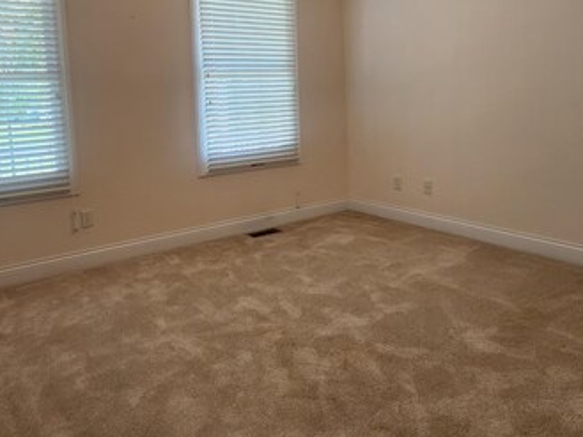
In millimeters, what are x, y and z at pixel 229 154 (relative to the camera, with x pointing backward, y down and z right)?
(-3744, -526, -506)

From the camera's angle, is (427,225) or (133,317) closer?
(133,317)

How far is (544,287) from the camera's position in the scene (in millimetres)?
2816

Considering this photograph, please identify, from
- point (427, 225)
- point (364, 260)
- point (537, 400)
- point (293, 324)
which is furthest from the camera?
point (427, 225)

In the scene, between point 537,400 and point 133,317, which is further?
point 133,317

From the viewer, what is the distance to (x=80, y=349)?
2225 mm

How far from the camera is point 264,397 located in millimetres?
1898

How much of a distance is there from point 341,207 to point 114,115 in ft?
7.57

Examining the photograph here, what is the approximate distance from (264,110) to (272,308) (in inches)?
73.5

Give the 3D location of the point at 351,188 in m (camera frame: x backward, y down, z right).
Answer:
(-4.61, -0.32, 0.56)

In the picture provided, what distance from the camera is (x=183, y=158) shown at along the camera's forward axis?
352 centimetres

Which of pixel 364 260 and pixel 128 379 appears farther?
pixel 364 260

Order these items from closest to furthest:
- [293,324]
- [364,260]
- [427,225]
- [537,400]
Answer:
[537,400], [293,324], [364,260], [427,225]

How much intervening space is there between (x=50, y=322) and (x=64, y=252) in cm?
78

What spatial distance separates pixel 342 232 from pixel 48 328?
7.35ft

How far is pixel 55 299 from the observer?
2731mm

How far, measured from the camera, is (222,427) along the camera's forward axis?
1.74 m

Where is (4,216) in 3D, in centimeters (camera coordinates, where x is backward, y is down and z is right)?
(-287, -2, -179)

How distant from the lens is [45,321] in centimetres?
249

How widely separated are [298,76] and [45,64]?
2.06 metres

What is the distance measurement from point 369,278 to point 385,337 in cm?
69

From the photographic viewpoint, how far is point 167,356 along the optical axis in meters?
2.17

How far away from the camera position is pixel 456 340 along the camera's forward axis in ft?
7.50
